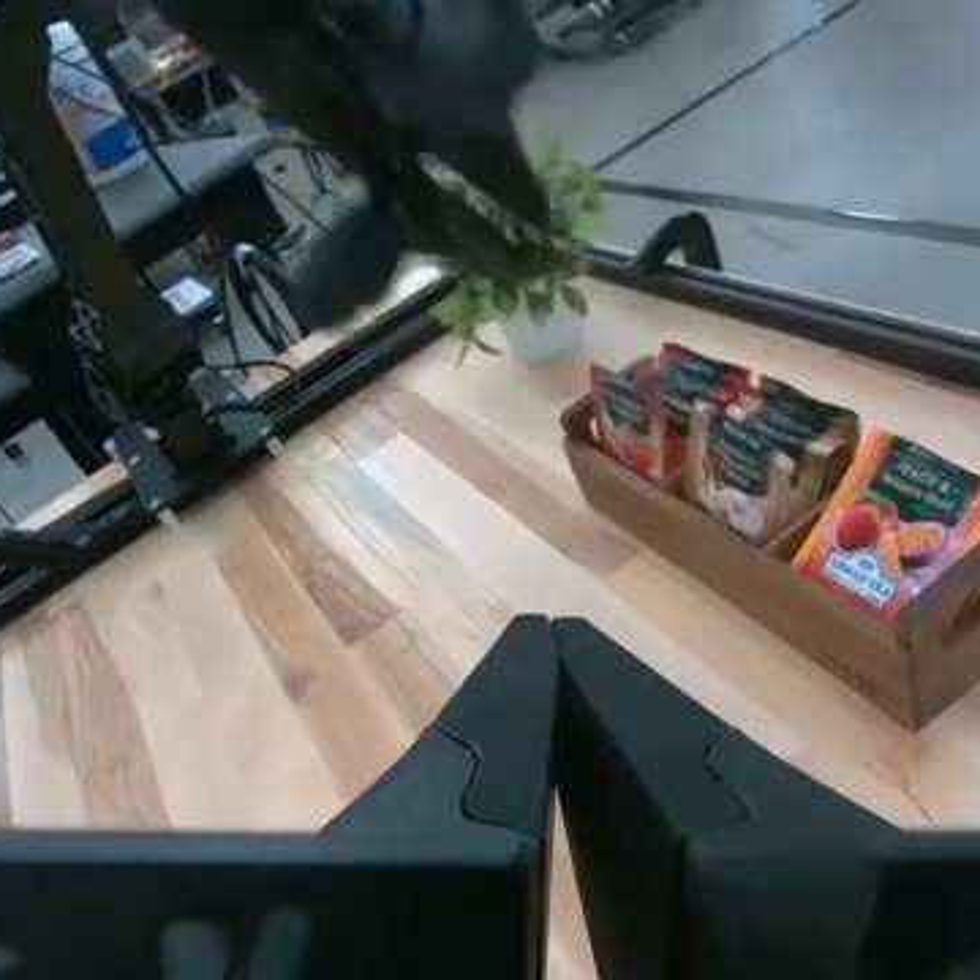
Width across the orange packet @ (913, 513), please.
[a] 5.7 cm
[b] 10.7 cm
[a] 5.7 cm
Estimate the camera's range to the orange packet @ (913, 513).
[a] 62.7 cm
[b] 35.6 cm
[b] 35.6 cm
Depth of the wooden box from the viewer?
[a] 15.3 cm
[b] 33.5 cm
[b] 33.5 cm
